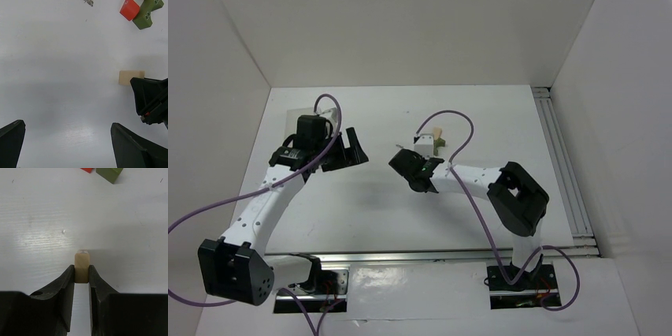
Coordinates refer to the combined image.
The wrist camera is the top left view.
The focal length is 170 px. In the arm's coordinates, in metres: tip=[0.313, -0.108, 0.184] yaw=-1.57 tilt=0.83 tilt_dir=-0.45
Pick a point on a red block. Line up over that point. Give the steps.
Red block: at (129, 9)
Going straight down, the gripper lands at: (29, 101)
Error right in the image ~ 0.199 m
Error up in the image ~ 0.179 m
Image right, in the arm's axes = (cos(yaw), sin(yaw)) = (cos(-1.57), sin(-1.57)) = (0.001, -1.000)
Image up, in the arm's axes = (-sin(yaw), cos(yaw)) = (1.000, 0.001)
Move = error right * image right + error up * image up = 0.199 * (0.001, -1.000) + 0.179 * (1.000, 0.001) = (0.179, -0.199) m
New position = tip + move = (0.313, -0.108) + (0.179, -0.199) = (0.492, -0.307) m
Length of the move = sqrt(0.179**2 + (-0.199)**2) = 0.268 m
Lined up before moving (within 0.02 m)? 0.268 >= 0.02, so no
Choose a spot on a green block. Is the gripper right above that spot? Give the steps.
Green block: at (148, 13)
Going straight down, the gripper lands at: (29, 101)
Error right in the image ~ 0.237 m
Error up in the image ~ 0.172 m
Image right, in the arm's axes = (cos(yaw), sin(yaw)) = (cos(-1.57), sin(-1.57)) = (0.001, -1.000)
Image up, in the arm's axes = (-sin(yaw), cos(yaw)) = (1.000, 0.001)
Move = error right * image right + error up * image up = 0.237 * (0.001, -1.000) + 0.172 * (1.000, 0.001) = (0.172, -0.237) m
New position = tip + move = (0.313, -0.108) + (0.172, -0.237) = (0.485, -0.345) m
Length of the move = sqrt(0.172**2 + (-0.237)**2) = 0.293 m
Lined up (within 0.02 m)? 0.293 >= 0.02, so no
